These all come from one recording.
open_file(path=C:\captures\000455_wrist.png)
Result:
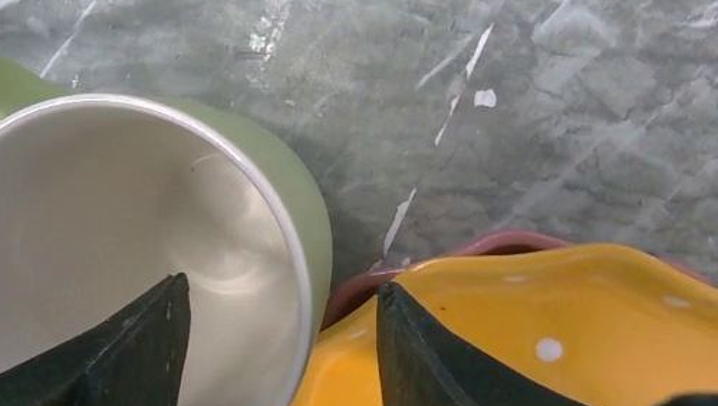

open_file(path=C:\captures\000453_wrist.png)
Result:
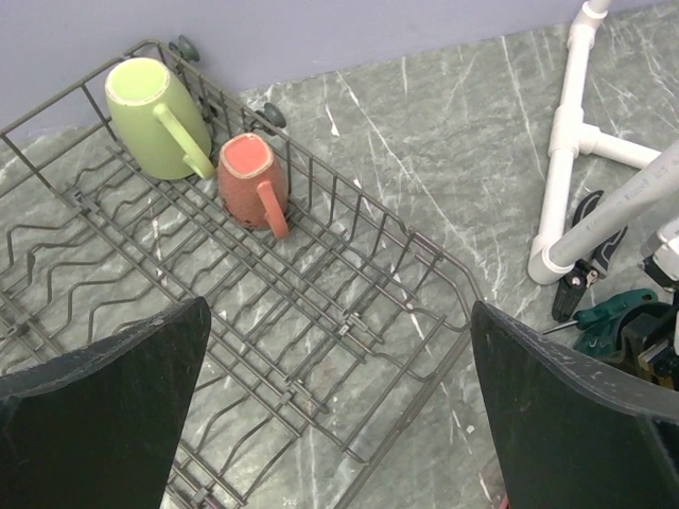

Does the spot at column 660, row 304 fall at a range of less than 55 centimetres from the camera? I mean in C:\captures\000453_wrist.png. Yep.
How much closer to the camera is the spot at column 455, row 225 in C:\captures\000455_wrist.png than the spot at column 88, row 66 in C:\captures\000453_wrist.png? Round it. 26 centimetres.
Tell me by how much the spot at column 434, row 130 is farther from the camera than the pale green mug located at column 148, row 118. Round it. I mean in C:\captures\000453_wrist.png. 13 centimetres.
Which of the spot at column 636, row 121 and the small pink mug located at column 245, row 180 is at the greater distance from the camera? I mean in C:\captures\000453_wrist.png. The spot at column 636, row 121.
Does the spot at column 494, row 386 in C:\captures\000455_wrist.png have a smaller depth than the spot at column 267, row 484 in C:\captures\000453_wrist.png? Yep.
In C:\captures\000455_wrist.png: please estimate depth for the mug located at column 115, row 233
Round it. 18 centimetres.
